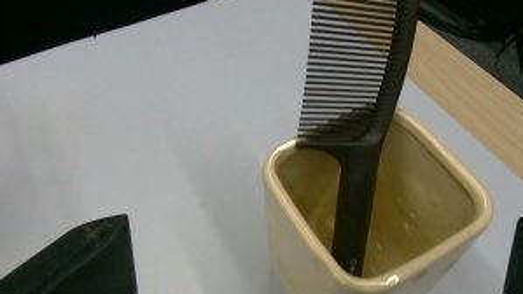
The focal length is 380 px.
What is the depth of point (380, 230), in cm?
25.0
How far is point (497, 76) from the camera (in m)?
1.323
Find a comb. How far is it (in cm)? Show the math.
Position in the image: (375, 39)
Edge pixels: (300, 125), (383, 135)
Size in pixels = sqrt((383 - 300)^2 + (135 - 125)^2) = 84 px
True size ≈ 4.1 cm
Depth = focal length * true size / size in pixels = 380 * 4.1 / 84 = 18.5 cm
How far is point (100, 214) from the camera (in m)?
0.287
